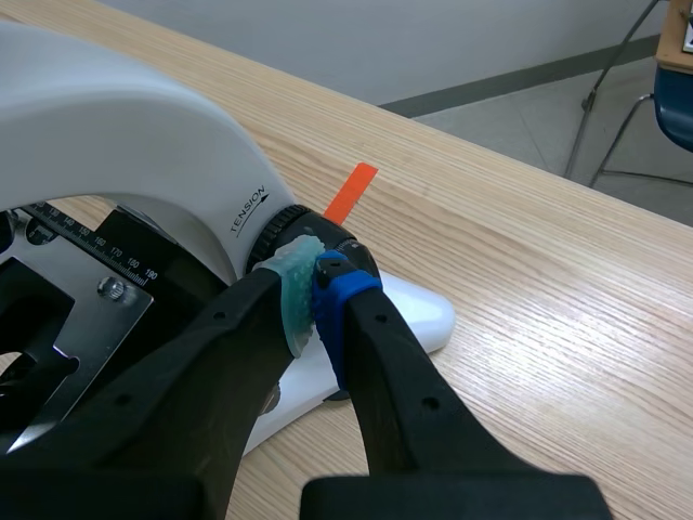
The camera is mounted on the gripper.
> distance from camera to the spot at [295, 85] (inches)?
Looks like 18.1 in.
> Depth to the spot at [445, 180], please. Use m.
0.388 m, roughly.
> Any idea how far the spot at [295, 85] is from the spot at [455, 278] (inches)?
~10.8 in
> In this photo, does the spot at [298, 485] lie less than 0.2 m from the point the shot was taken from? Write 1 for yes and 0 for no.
0
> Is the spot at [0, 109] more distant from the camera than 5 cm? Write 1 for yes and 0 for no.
1
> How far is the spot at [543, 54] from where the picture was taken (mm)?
Approximately 1358 mm.
